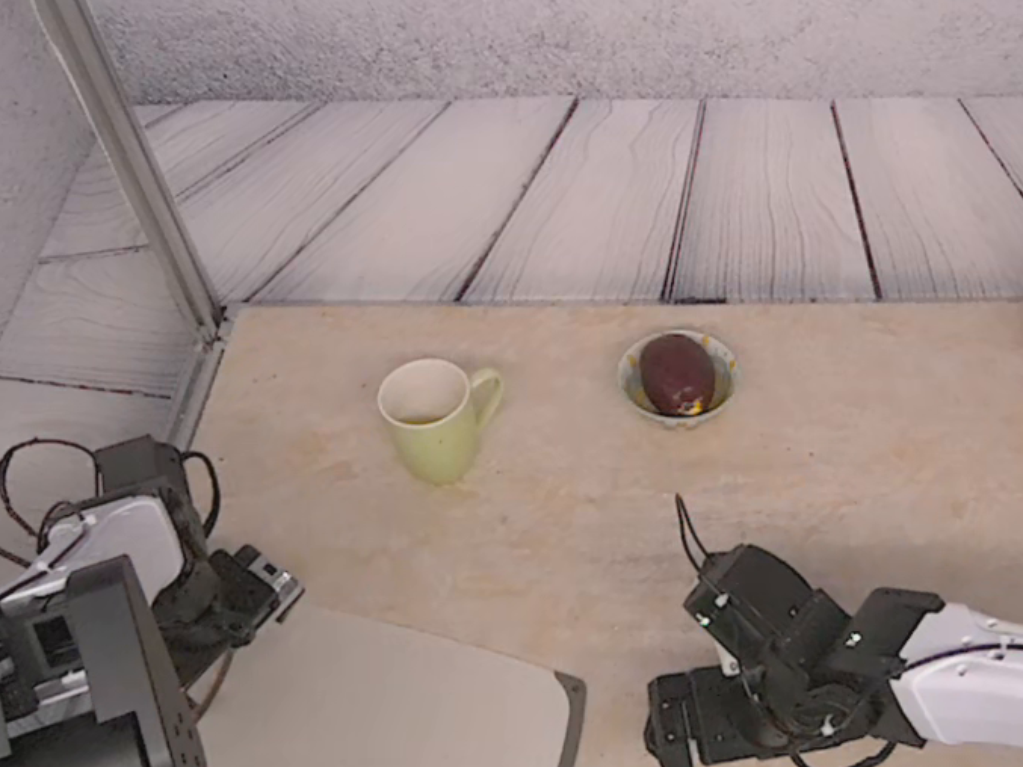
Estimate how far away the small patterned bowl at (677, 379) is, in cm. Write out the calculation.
Edge pixels: (618, 379), (736, 379)
Physical size: about 11.6 cm
Size in the image = 736 - 618 = 118 px
Focal length: about 1140 px
Depth = focal length * physical size / size in the image = 1140 * 11.6 / 118 = 112.1 cm
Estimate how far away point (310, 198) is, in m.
1.17
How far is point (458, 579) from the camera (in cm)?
101.9
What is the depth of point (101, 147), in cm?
107.4
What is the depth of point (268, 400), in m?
1.17
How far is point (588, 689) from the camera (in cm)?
95.5
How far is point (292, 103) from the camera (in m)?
1.09
